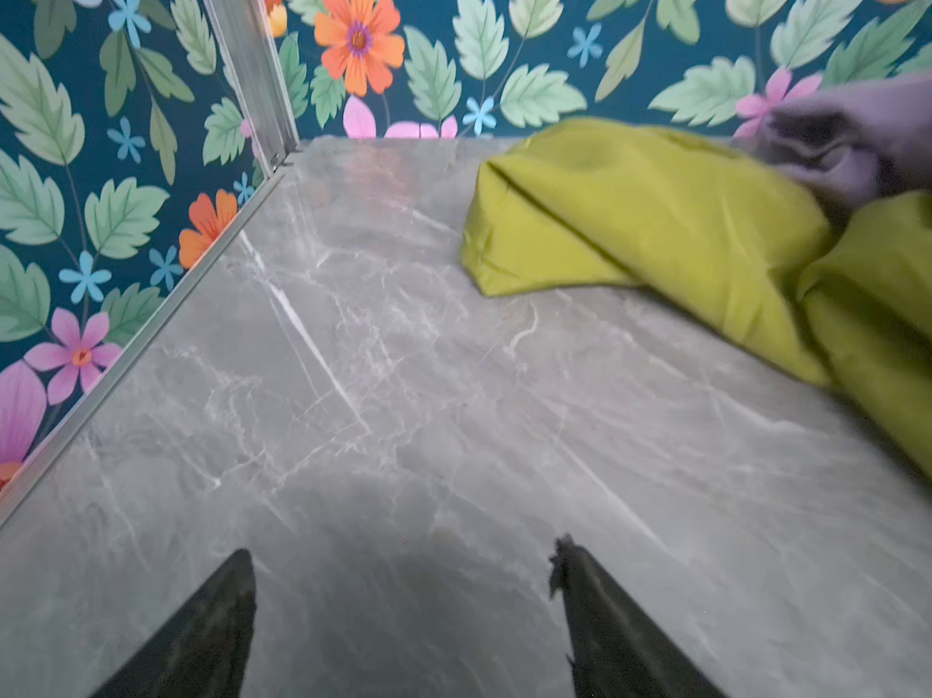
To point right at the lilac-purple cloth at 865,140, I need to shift 0.238 metres to the right and 0.080 metres up.
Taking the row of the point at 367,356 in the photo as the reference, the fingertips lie below it.
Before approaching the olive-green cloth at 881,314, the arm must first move 0.191 metres to the right and 0.023 metres up.
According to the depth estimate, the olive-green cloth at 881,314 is 0.164 metres from the camera.
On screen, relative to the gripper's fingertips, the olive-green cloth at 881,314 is higher.
